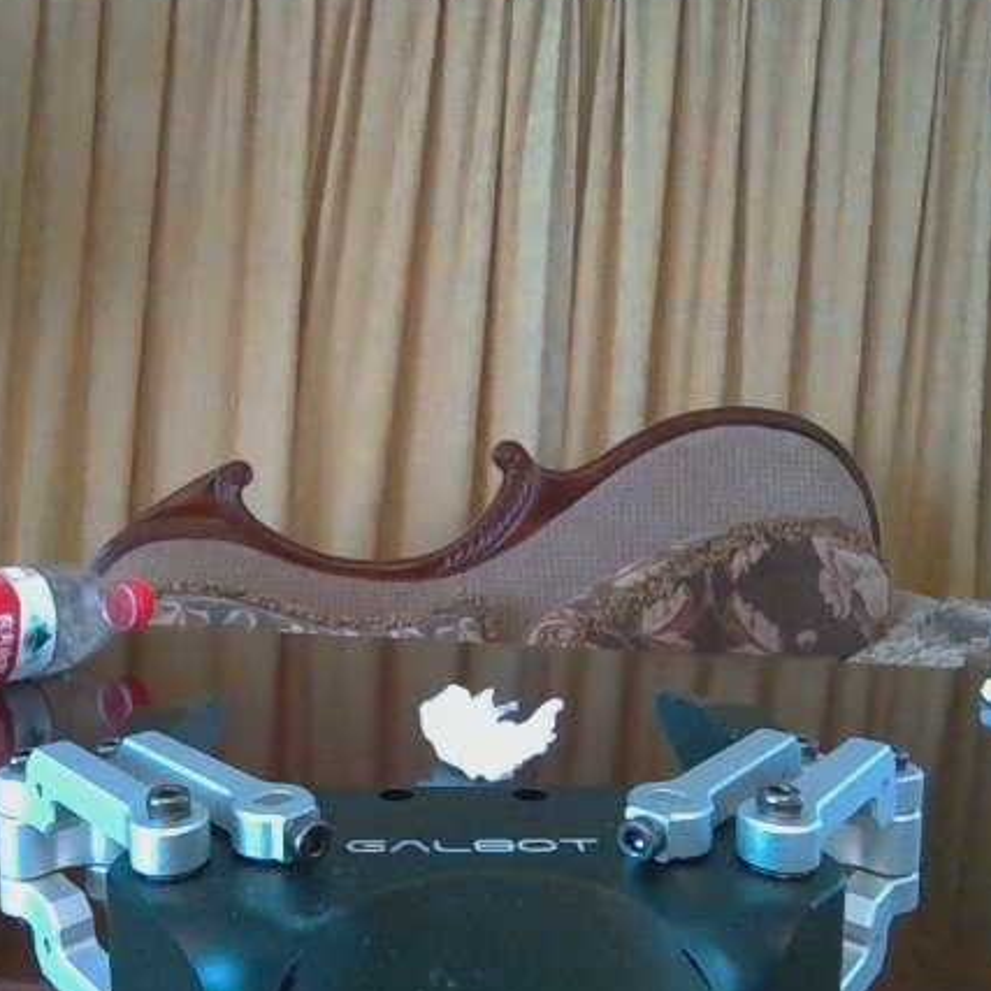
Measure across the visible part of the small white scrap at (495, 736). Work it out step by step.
True span: about 6.3 cm
Opposite edges: (420, 726), (551, 744)
Span in the image = sqrt((551 - 420)^2 + (744 - 726)^2) = 132 px
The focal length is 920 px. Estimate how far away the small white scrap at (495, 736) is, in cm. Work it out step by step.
Distance from the camera = focal length * true span / span in the image = 920 * 6.3 / 132 = 43.9 cm
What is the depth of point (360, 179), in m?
2.367
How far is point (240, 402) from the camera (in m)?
2.362
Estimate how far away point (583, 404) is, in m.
2.452
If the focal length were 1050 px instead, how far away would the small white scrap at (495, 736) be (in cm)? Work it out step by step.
Distance from the camera = focal length * true span / span in the image = 1050 * 6.3 / 132 = 50.1 cm
